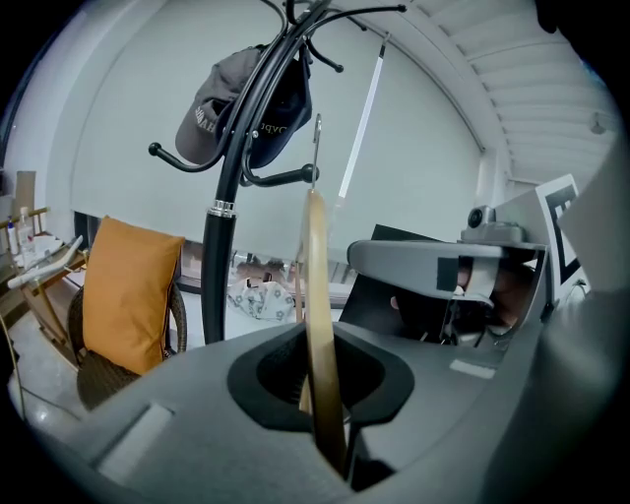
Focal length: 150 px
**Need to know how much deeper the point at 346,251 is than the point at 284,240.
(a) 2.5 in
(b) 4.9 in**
(b) 4.9 in

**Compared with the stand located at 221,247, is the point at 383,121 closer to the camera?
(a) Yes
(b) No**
(b) No

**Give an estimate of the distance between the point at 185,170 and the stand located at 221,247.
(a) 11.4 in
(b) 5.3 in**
(b) 5.3 in

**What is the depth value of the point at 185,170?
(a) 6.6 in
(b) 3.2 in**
(a) 6.6 in

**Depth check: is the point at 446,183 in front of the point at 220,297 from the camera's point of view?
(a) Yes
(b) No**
(b) No

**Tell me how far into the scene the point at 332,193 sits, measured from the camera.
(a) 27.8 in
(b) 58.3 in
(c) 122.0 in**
(a) 27.8 in

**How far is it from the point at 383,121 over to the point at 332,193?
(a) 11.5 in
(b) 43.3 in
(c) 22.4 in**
(c) 22.4 in

